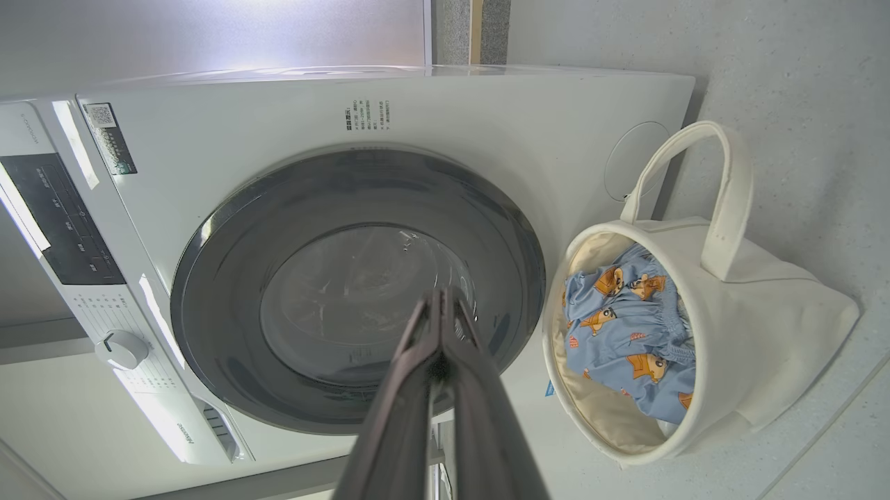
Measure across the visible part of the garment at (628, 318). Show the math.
Real span: about 18.2 cm
Edge pixels: (625, 251), (632, 397)
Span in pixels = sqrt((632 - 625)^2 + (397 - 251)^2) = 146 px
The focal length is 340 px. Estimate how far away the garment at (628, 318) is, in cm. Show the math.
Distance = focal length * real span / span in pixels = 340 * 18.2 / 146 = 42.4 cm
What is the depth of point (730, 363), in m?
0.29
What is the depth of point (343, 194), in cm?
36.9
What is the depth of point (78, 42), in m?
0.83
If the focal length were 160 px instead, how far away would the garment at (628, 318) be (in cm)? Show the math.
Distance = focal length * real span / span in pixels = 160 * 18.2 / 146 = 19.9 cm
